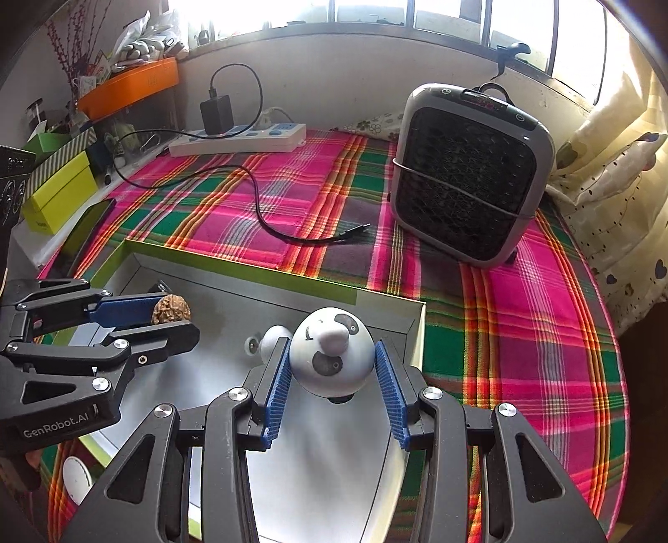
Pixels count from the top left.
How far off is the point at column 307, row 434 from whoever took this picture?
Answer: 118 mm
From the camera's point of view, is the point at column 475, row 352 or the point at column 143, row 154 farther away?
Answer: the point at column 143, row 154
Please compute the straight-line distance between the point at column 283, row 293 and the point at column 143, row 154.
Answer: 548 mm
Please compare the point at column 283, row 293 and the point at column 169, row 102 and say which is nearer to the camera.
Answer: the point at column 283, row 293
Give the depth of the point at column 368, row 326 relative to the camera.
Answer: 158 mm
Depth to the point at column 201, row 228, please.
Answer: 223 mm
